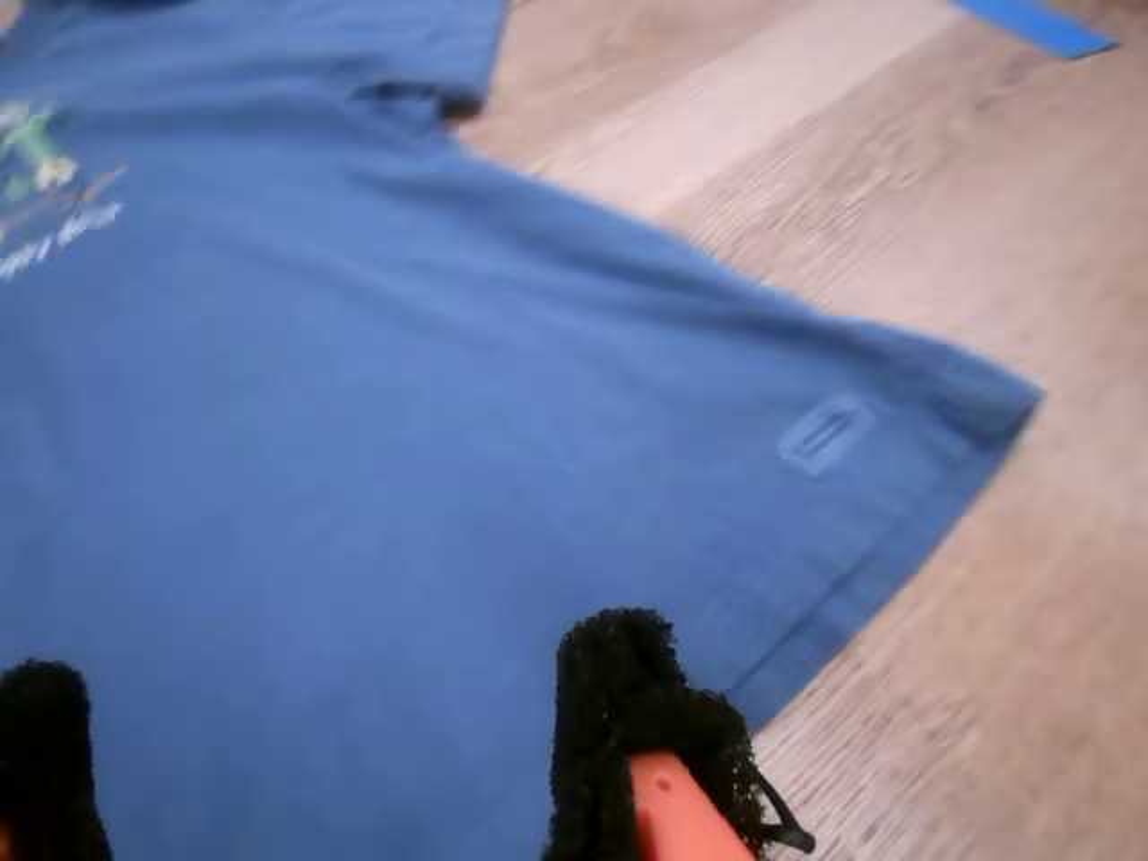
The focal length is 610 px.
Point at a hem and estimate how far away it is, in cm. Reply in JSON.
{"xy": [861, 592], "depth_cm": 19.9}
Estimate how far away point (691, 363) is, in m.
0.233
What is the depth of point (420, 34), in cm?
32.3
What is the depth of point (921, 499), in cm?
20.9
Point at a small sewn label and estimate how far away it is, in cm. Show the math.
Position in the image: (826, 433)
Edge pixels: (790, 462), (865, 402)
Size in the image = sqrt((865 - 790)^2 + (462 - 402)^2) = 96 px
True size: about 3.6 cm
Depth = focal length * true size / size in the image = 610 * 3.6 / 96 = 22.9 cm
